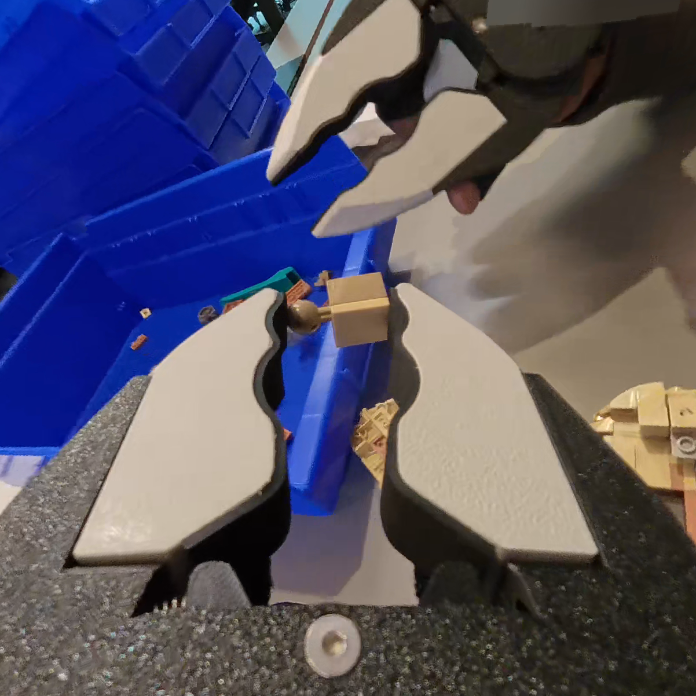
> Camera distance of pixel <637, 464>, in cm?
around 16.6cm
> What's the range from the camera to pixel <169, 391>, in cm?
around 9.0cm
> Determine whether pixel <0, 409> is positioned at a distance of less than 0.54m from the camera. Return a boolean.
true
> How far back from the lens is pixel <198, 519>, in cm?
around 6.7cm
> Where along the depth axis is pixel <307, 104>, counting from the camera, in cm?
around 19.3cm
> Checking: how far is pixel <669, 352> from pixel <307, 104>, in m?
around 0.194m
